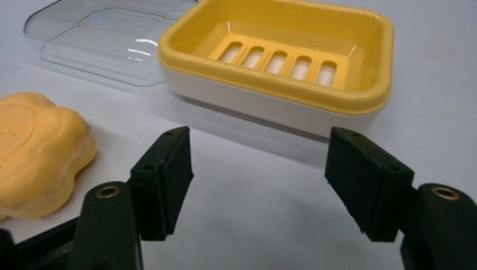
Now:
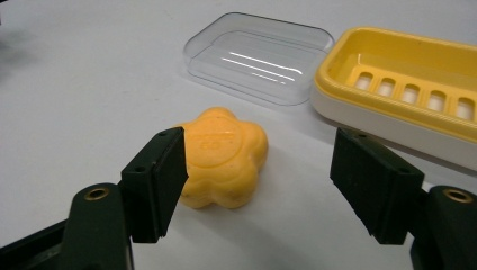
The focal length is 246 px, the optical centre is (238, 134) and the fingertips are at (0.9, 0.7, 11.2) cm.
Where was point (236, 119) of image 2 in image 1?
[44, 106]
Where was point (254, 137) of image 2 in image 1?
[53, 126]
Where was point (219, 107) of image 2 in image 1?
[27, 93]
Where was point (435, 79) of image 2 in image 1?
[302, 44]
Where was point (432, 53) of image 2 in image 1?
[294, 15]
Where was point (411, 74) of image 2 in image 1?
[279, 41]
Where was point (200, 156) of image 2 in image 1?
out of view
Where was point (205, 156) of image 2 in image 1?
out of view
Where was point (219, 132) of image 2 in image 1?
[3, 123]
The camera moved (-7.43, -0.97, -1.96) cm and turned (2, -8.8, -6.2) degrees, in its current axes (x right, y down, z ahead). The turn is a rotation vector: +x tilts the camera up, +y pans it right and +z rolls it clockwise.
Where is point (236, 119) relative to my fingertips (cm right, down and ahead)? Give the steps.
Match in image 1: (44, 106)
Lens distortion: small
With the camera's turn undone = (44, 106) rotated by (-2, 8.8, 6.2) degrees = (103, 100)
Shift in x = 103 - 236 = -133 px
Pixels from centre = 103 - 238 = -135 px
Depth = (focal length · move right - pixels from centre · move ahead) / shift = (246 · (-7.43) - (-135) · (-1.96)) / (-133) = (-1827.78 - 264.6) / (-133) = -2092.38 / (-133) = 15.7 cm
Right of the camera = (x - centre x) · depth / focal length = (236 - 238) · 15.7 / 246 = -0.1 cm
Down from the camera = (y - centre y) · depth / focal length = (119 - 134) · 15.7 / 246 = -1.0 cm
Offset = (right, down, depth) - fingertips = (-0.1, -1.0, 15.7) - (0.9, 0.7, 11.2) = (-1.0, -1.7, 4.5) cm
Would closing now pinch that exact spot? no
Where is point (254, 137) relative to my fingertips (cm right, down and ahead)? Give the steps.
Match in image 1: (53, 126)
Lens distortion: small
With the camera's turn undone = (53, 126) rotated by (-2, 8.8, 6.2) degrees = (108, 119)
Shift in x = 108 - 254 = -146 px
Pixels from centre = 108 - 238 = -130 px
Depth = (focal length · move right - pixels from centre · move ahead) / shift = (246 · (-7.43) - (-130) · (-1.96)) / (-146) = (-1827.78 - 254.8) / (-146) = -2082.58 / (-146) = 14.3 cm
Right of the camera = (x - centre x) · depth / focal length = (254 - 238) · 14.3 / 246 = 0.9 cm
Down from the camera = (y - centre y) · depth / focal length = (137 - 134) · 14.3 / 246 = 0.2 cm
Offset = (right, down, depth) - fingertips = (0.9, 0.2, 14.3) - (0.9, 0.7, 11.2) = (0.0, -0.5, 3.1) cm
Would closing now pinch that exact spot? no
